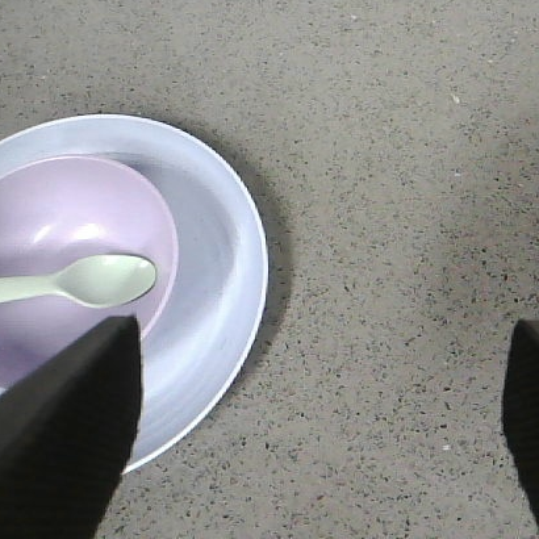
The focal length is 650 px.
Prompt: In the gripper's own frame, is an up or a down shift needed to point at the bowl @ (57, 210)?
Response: To aim directly at the bowl @ (57, 210), the end effector must shift, in its own frame, down.

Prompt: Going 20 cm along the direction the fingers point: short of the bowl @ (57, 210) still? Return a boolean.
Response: true

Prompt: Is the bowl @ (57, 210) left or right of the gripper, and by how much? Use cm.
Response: The off-center distance of the bowl @ (57, 210) from the gripper centerline is 17.2 cm left.

